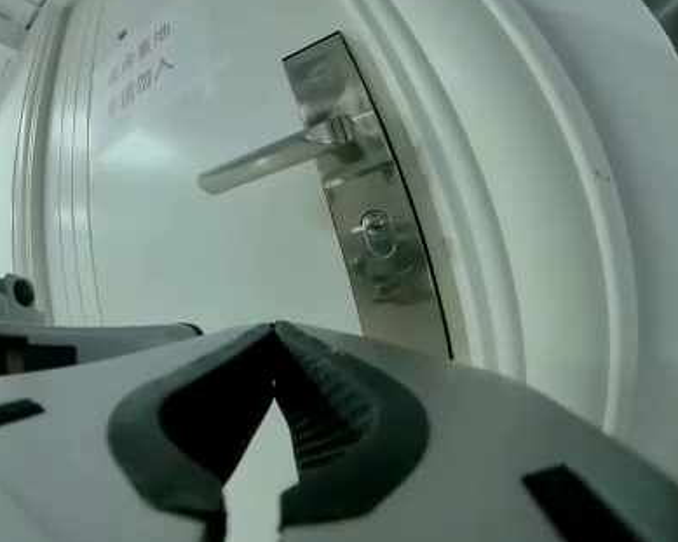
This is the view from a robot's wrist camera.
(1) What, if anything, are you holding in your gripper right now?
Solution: Nothing
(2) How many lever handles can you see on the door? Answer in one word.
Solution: One
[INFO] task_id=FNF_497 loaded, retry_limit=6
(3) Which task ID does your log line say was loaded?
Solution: The log line says the task ID is FNF_497.
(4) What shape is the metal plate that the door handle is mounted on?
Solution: The metal plate is a long, narrow rectangle.
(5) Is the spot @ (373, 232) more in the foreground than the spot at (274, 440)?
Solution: Yes
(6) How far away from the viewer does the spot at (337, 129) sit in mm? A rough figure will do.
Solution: 163
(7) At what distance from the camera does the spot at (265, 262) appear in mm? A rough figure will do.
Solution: 259
